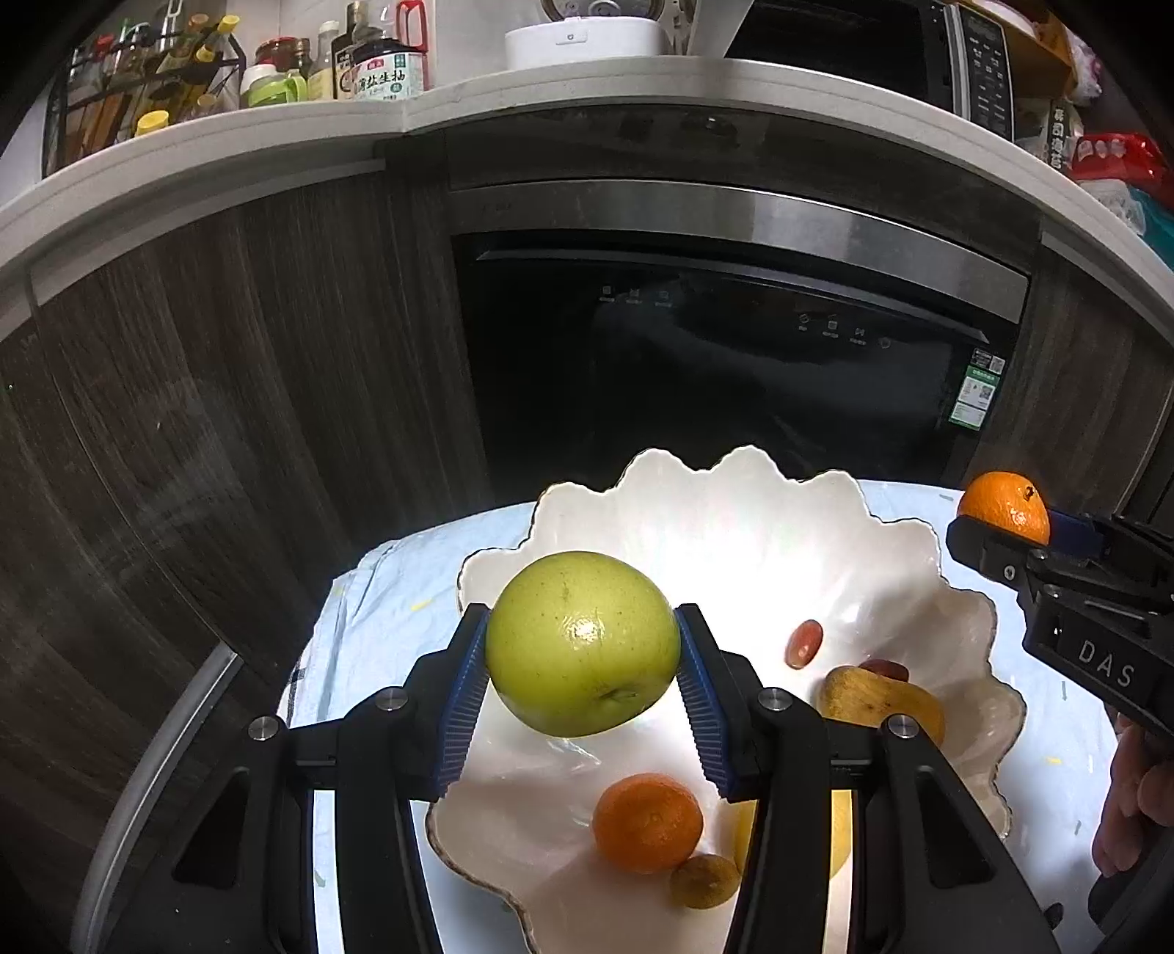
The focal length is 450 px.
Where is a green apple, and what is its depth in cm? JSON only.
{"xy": [580, 637], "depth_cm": 9.0}
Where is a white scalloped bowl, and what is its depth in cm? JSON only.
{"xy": [768, 551], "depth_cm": 25.5}
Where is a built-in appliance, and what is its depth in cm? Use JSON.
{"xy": [690, 319], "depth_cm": 39.2}
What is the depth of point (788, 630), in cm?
23.8
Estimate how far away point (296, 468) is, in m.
0.349
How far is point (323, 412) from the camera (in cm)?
36.6
